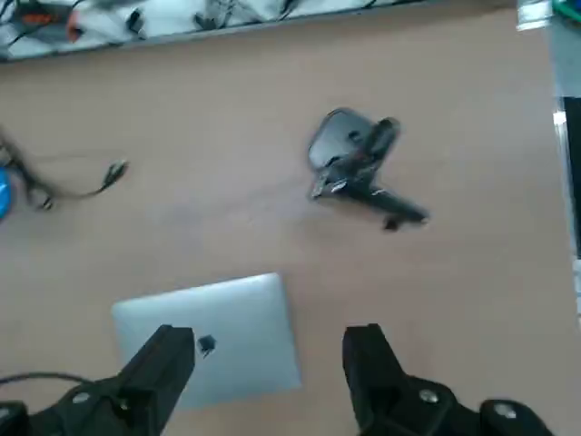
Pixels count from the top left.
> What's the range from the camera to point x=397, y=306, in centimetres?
64 centimetres from the camera.
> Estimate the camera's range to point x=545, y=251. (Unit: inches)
Close to 25 inches.
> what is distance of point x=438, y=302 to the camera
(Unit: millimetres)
The depth is 639 millimetres.
